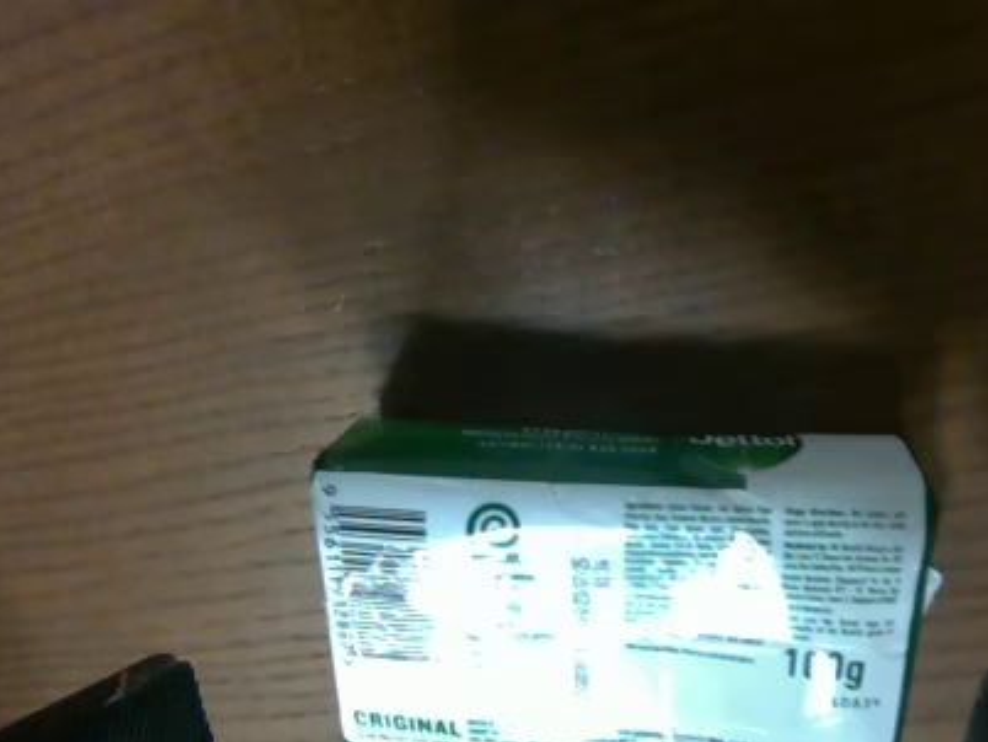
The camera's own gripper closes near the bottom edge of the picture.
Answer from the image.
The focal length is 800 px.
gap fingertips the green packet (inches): 0.9
